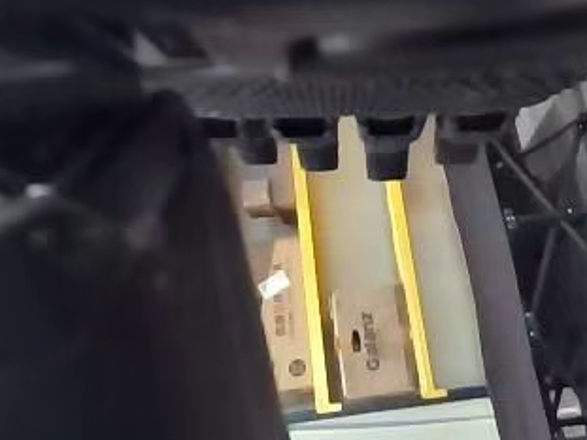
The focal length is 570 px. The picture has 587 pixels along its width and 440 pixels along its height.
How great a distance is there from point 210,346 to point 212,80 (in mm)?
30

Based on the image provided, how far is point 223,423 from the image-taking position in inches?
2.56

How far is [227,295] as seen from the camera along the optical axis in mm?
66

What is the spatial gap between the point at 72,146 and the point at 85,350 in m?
0.019

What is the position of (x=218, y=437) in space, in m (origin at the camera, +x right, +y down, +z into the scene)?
(-0.008, 0.024, 0.065)

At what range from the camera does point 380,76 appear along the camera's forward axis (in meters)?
0.065

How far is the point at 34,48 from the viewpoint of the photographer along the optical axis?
0.170 ft

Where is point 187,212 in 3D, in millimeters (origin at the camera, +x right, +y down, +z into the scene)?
(-11, -1, 61)

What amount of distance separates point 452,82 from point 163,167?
1.42 inches

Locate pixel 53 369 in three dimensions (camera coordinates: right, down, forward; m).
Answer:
(-0.021, 0.013, 0.052)

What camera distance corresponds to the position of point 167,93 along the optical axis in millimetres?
60

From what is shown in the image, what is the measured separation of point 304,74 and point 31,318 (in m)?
0.037

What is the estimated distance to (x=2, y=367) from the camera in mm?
49

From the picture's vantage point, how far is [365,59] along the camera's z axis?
0.060m

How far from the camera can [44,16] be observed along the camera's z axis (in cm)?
5.2

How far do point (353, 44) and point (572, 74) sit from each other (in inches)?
1.08

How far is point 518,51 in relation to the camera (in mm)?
59
